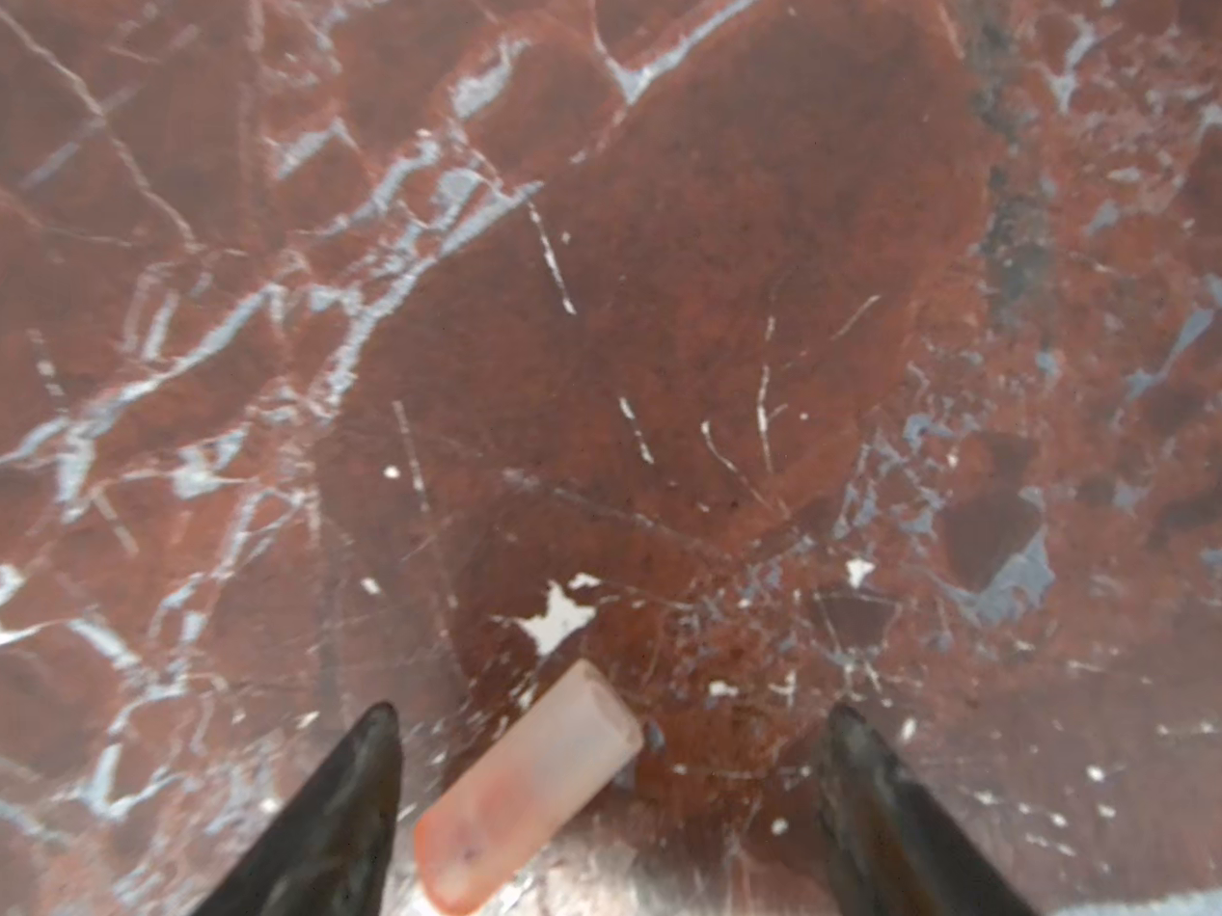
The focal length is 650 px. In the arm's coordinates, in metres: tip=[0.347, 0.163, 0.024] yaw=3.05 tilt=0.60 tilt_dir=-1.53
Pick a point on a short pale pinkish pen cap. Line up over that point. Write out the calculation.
Short pale pinkish pen cap: at (552, 762)
Spot straight below the gripper: (598, 712)
Offset right in the picture ≈ -0.007 m
Offset up in the picture ≈ -0.008 m
Picture right, in the arm's axes = (cos(yaw), sin(yaw)) = (cos(3.05), sin(3.05)) = (-0.996, 0.091)
Picture up, in the arm's axes = (-sin(yaw), cos(yaw)) = (-0.091, -0.996)
Move = offset right · picture right + offset up · picture up = -0.007 · (-0.996, 0.091) + (-0.008) · (-0.091, -0.996) = (0.008, 0.007) m
Target = tip + move = (0.347, 0.163) + (0.008, 0.007) = (0.355, 0.170) m
Distance to move = √(0.008² + 0.007²) = 0.011 m
Already lined up (within 0.02 m)? 0.011 < 0.02, so yes
